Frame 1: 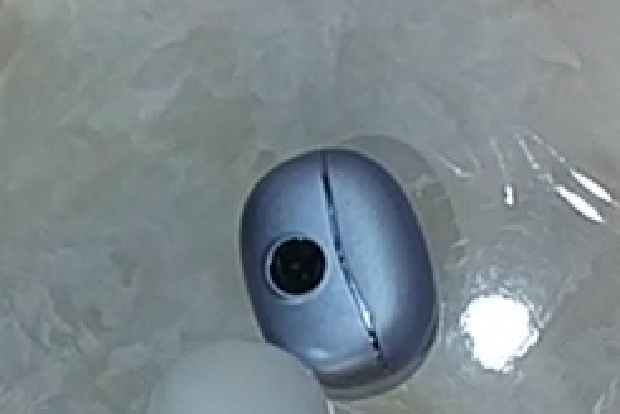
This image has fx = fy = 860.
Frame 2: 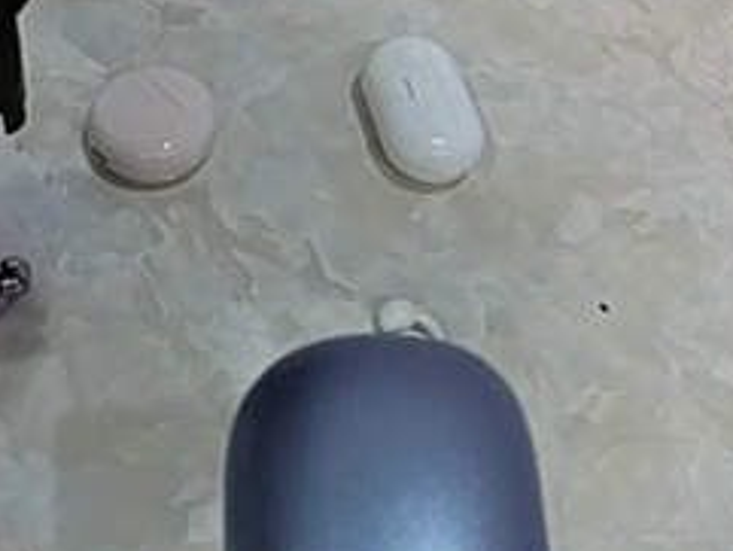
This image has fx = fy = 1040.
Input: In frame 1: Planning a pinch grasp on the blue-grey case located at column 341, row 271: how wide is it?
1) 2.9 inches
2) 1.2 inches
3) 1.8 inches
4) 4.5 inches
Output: 3
